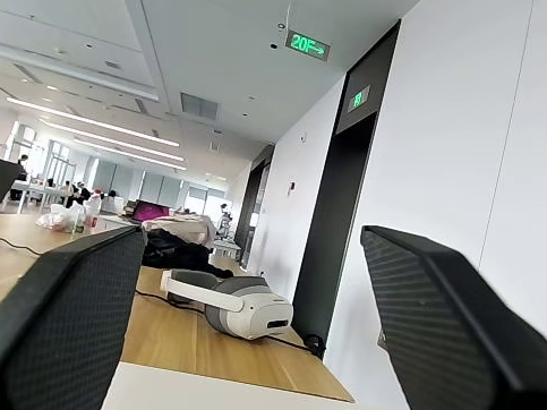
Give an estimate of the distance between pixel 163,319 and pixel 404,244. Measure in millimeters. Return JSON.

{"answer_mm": 616}

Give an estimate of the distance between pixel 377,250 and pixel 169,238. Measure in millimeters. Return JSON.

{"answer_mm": 1285}

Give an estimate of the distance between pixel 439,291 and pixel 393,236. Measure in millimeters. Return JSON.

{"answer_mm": 22}

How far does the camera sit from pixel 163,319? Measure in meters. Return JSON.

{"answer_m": 0.615}

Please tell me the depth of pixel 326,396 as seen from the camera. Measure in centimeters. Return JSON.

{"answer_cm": 46.7}

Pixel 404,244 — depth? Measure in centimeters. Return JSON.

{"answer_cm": 8.1}

